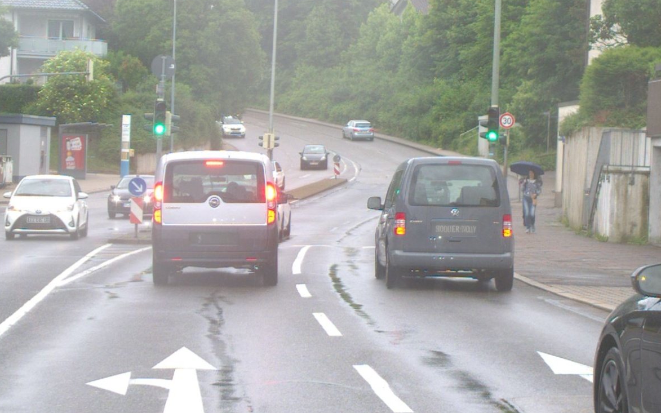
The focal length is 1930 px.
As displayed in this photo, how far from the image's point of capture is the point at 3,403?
509 inches

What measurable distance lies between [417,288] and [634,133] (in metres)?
24.4

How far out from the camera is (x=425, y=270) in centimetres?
2640

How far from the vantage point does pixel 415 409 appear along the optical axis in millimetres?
12731

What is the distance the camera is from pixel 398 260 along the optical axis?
2898cm

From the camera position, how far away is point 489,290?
26555 mm

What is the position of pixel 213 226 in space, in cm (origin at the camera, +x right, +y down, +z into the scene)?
(-159, 28, 2610)

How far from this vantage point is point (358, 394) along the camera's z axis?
1360 centimetres

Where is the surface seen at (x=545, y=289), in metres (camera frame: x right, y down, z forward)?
(2.93, 1.13, 26.49)

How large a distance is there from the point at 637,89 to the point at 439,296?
25.8 meters

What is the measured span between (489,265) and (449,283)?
207 cm

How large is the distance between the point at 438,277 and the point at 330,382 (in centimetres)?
1212

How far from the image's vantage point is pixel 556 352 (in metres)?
17.3

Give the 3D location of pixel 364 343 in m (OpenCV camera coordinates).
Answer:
(0.31, 1.25, 17.75)

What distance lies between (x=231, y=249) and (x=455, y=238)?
302cm

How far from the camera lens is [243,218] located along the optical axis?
85.8 ft

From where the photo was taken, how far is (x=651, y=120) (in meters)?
49.1
